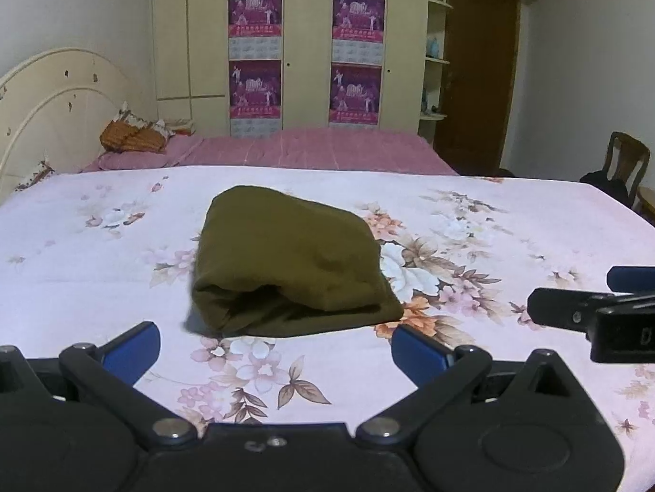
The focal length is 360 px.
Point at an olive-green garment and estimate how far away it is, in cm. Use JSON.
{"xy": [286, 261], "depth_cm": 37.0}
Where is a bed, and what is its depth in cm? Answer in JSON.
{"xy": [23, 261], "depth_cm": 45.0}
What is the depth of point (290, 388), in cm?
30.1
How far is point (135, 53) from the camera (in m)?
1.897
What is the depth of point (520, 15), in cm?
206.4
